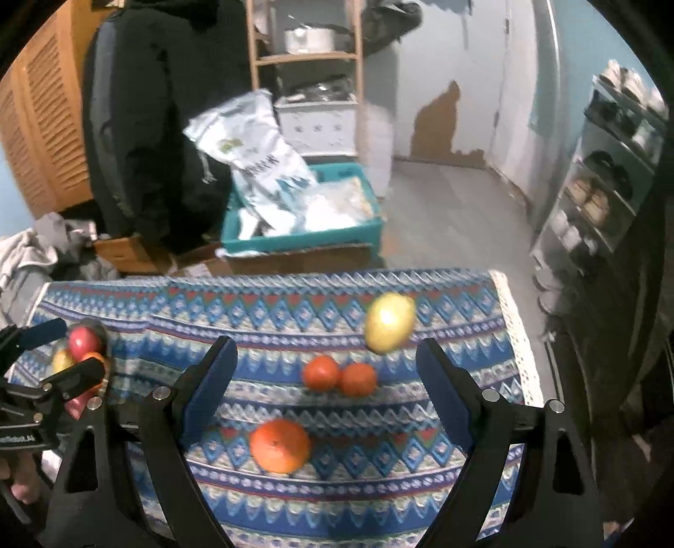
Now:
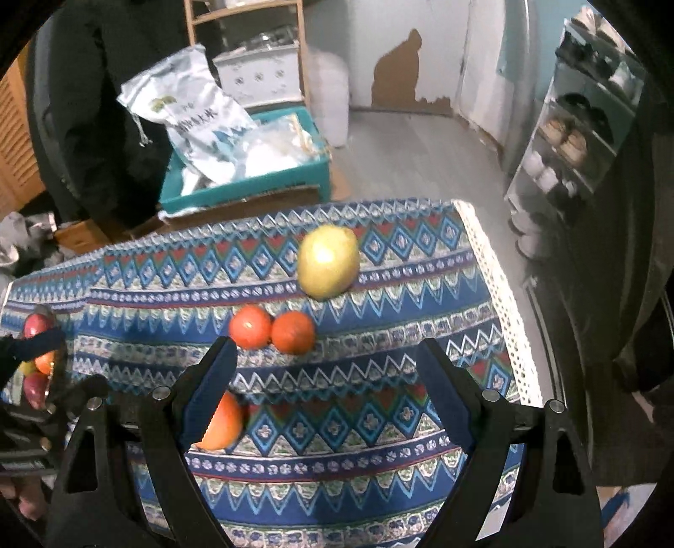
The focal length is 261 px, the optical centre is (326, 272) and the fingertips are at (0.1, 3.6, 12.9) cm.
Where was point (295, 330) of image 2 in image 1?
[360, 378]
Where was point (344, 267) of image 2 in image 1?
[404, 329]
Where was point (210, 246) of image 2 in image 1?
[282, 297]
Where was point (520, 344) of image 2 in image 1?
[535, 395]
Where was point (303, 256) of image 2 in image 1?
[371, 317]
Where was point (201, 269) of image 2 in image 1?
[272, 315]
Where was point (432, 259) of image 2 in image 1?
[470, 323]
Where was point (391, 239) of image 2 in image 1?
[439, 304]
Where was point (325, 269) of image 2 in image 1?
[389, 330]
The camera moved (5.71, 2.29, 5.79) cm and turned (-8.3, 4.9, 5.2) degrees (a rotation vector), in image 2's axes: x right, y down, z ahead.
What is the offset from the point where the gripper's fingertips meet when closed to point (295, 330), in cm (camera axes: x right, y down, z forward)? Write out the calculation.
In image 1: (360, 378)
Lens distortion: too large to triangulate
Estimated depth ~ 24.7 cm
Right of the camera = (x - centre x) * depth / focal length = (295 - 326) * 24.7 / 261 = -2.9 cm
Down from the camera = (y - centre y) * depth / focal length = (330 - 272) * 24.7 / 261 = 5.5 cm
Offset = (right, down, depth) - fingertips = (-2.9, 5.5, 24.7) - (0.1, 3.6, 12.9) = (-3.0, 1.9, 11.8) cm
Is that point where the fingertips would close? no
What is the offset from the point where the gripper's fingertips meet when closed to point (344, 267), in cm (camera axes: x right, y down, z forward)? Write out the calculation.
In image 1: (404, 329)
Lens distortion: too large to triangulate
Estimated depth ~ 26.3 cm
Right of the camera = (x - centre x) * depth / focal length = (344 - 326) * 26.3 / 261 = 1.8 cm
Down from the camera = (y - centre y) * depth / focal length = (267 - 272) * 26.3 / 261 = -0.5 cm
Offset = (right, down, depth) - fingertips = (1.8, -0.5, 26.3) - (0.1, 3.6, 12.9) = (1.7, -4.1, 13.4) cm
Is that point where the fingertips would close? no
